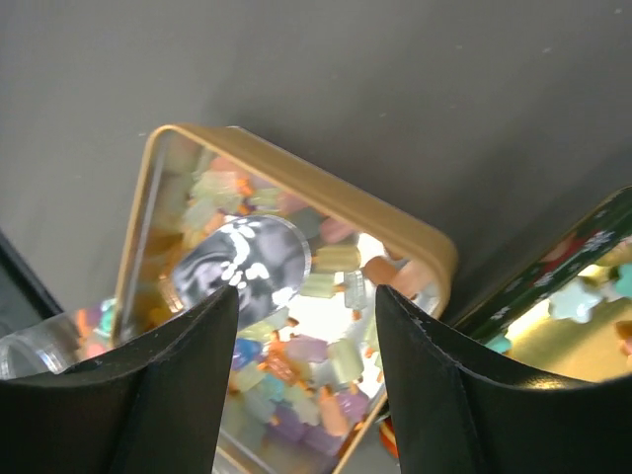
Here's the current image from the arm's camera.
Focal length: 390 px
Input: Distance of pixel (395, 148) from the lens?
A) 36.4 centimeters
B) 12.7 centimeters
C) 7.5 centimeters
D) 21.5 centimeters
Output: D
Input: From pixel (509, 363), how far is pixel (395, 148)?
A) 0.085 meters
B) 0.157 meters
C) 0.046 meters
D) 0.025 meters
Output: B
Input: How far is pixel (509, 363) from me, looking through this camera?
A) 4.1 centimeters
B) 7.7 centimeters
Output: B
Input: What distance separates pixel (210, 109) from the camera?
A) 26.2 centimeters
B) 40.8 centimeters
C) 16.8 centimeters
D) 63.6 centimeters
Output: A
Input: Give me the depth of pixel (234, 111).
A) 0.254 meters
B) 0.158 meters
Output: A
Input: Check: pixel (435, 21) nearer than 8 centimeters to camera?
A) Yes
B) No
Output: B
